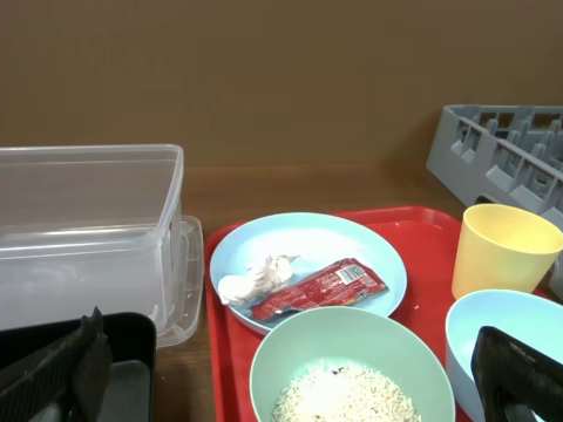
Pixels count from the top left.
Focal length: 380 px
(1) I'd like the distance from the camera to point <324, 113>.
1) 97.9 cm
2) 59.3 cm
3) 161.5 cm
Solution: 2) 59.3 cm
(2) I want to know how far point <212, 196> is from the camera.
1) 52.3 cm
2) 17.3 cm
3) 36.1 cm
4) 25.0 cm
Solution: 1) 52.3 cm
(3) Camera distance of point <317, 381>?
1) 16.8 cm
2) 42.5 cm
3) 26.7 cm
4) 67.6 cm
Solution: 3) 26.7 cm
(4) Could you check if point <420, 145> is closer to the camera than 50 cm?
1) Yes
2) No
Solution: 2) No
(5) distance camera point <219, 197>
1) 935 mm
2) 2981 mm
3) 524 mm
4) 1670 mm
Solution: 3) 524 mm
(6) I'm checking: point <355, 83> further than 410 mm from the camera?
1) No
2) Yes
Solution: 2) Yes
